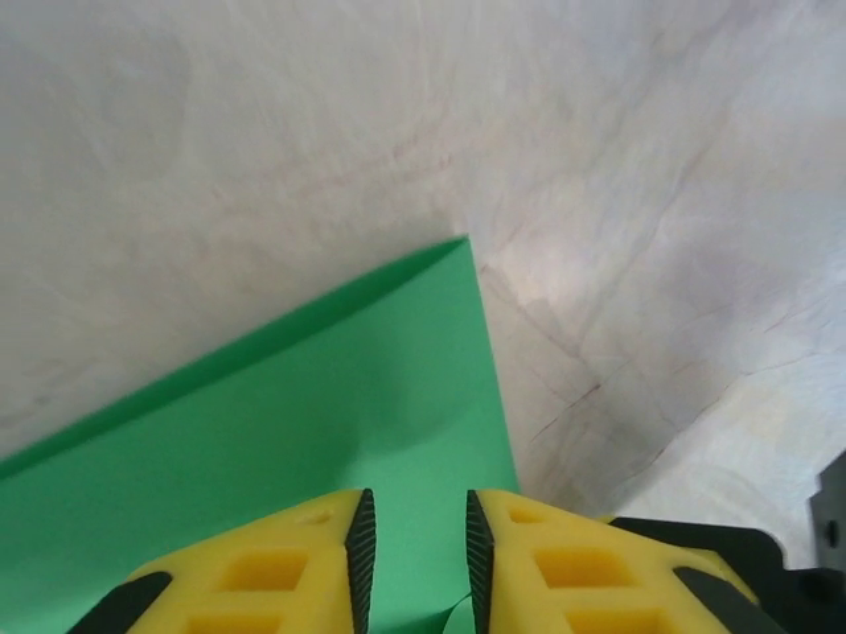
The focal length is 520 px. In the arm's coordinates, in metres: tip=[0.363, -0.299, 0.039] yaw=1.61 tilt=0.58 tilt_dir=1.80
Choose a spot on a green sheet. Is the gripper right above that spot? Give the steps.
Green sheet: at (365, 388)
Going straight down, the gripper lands at: (371, 464)
Gap right in the picture ≈ 0.000 m
Gap up in the picture ≈ 0.018 m
Picture right, in the arm's axes = (cos(yaw), sin(yaw)) = (cos(1.61), sin(1.61)) = (-0.039, 0.999)
Picture up, in the arm's axes = (-sin(yaw), cos(yaw)) = (-0.999, -0.039)
Move = gap right · picture right + gap up · picture up = 0.000 · (-0.039, 0.999) + 0.018 · (-0.999, -0.039) = (-0.018, -0.001) m
Goal = tip + move = (0.363, -0.299) + (-0.018, -0.001) = (0.345, -0.300) m
Length of the move = √((-0.018)² + (-0.001)²) = 0.018 m
Lined up (within 0.02 m)? 0.018 < 0.02, so yes
